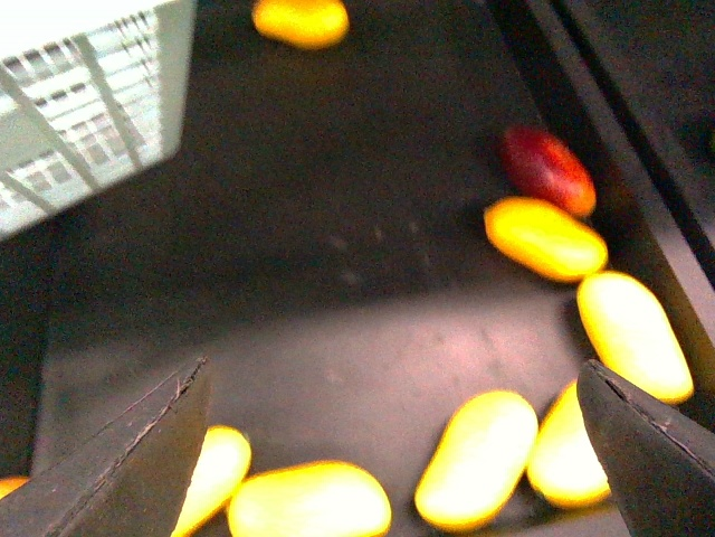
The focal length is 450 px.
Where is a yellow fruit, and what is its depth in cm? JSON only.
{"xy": [477, 464], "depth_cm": 34.3}
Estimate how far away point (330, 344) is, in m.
0.432
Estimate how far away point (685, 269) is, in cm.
39.8
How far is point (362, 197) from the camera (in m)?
0.496
